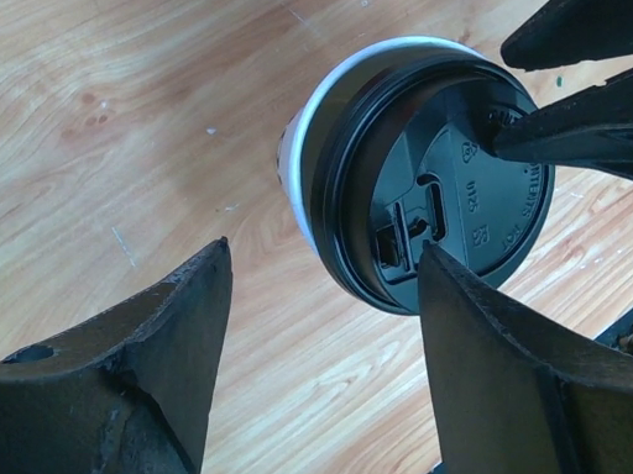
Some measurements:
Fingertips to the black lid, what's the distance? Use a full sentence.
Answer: The Euclidean distance from the gripper fingertips to the black lid is 3 cm.
